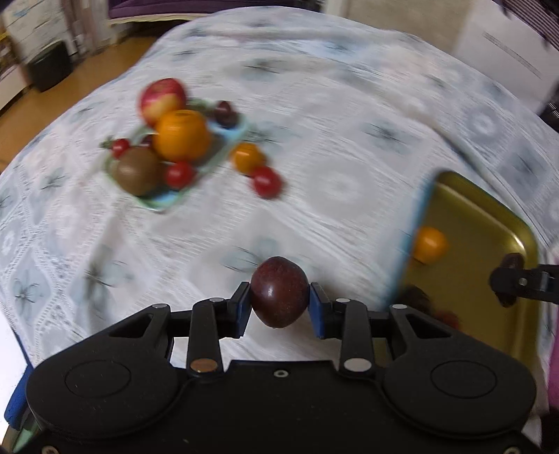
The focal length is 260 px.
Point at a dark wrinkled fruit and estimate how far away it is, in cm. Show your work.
Position in the image: (278, 283)
Endpoints: (256, 269), (301, 314)
Apparent size = √((301 − 256)² + (314 − 269)²) = 64 px
Real size ≈ 3.5 cm
Depth = focal length × real size / apparent size = 260 × 3.5 / 64 = 14.2 cm
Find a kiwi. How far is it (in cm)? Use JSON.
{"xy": [138, 172], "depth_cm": 25.1}
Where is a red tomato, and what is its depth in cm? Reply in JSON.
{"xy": [179, 174], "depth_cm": 26.8}
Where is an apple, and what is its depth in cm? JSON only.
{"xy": [161, 96], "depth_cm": 27.4}
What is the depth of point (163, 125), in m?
0.26
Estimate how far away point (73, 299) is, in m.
0.22
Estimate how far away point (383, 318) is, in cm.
9.2
